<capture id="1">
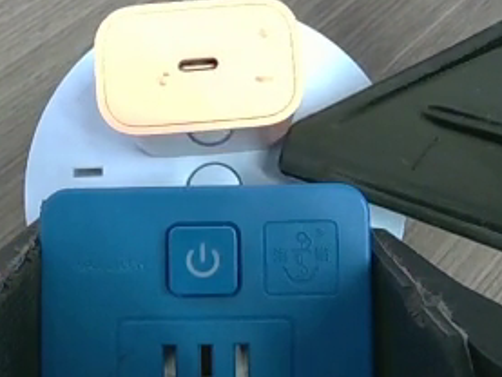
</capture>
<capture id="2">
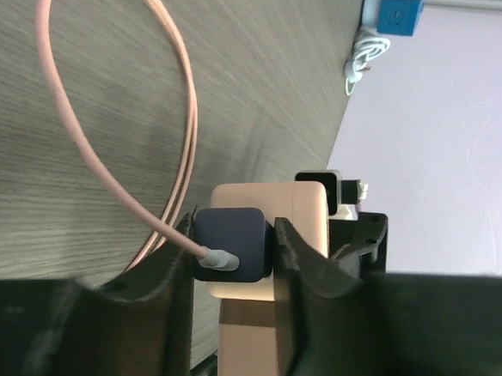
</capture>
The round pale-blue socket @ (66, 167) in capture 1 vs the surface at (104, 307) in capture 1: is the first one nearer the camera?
nope
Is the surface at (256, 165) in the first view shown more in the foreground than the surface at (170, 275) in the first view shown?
nope
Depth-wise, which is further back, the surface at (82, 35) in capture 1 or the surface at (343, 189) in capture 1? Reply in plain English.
Between the surface at (82, 35) in capture 1 and the surface at (343, 189) in capture 1, the more distant from the lens is the surface at (82, 35) in capture 1.
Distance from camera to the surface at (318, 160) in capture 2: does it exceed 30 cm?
yep
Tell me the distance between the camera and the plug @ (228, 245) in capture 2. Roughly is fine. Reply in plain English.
In camera coordinates, the plug @ (228, 245) in capture 2 has a depth of 12 cm.
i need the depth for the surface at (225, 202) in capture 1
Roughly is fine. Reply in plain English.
From where the picture was taken, the surface at (225, 202) in capture 1 is about 13 cm away.
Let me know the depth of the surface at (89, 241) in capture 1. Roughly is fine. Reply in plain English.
The surface at (89, 241) in capture 1 appears at a camera distance of 13 cm.
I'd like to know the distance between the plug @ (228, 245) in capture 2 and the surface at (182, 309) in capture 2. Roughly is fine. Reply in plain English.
The distance from the plug @ (228, 245) in capture 2 to the surface at (182, 309) in capture 2 is 3 cm.
